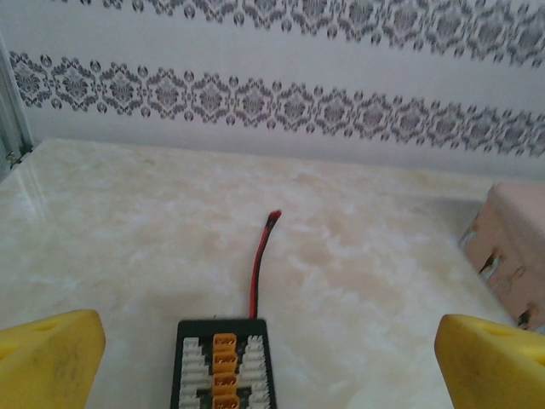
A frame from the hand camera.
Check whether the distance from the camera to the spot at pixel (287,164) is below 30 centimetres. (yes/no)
no
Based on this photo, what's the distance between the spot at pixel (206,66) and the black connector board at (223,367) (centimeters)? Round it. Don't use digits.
thirty-eight centimetres
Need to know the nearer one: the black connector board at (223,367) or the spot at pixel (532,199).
the black connector board at (223,367)
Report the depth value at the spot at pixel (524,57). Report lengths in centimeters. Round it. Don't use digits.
forty-seven centimetres
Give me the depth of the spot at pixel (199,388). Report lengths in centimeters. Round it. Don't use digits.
twenty-one centimetres
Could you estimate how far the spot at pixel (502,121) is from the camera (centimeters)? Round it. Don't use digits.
fifty-two centimetres
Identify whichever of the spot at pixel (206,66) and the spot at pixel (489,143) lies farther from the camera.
the spot at pixel (489,143)
